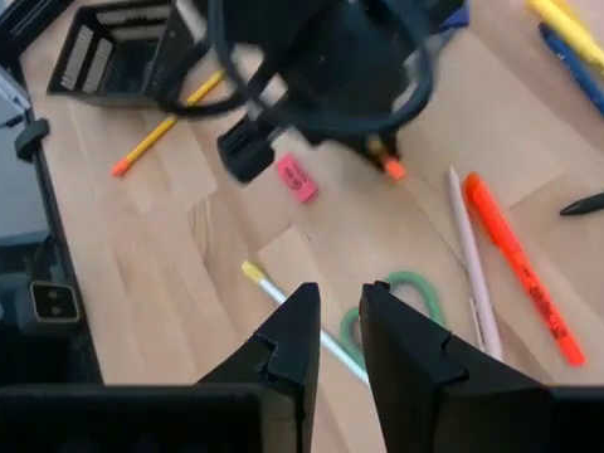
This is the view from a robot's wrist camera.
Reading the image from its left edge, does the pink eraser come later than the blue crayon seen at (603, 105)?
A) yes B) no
B

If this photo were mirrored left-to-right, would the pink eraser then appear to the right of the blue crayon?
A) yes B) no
A

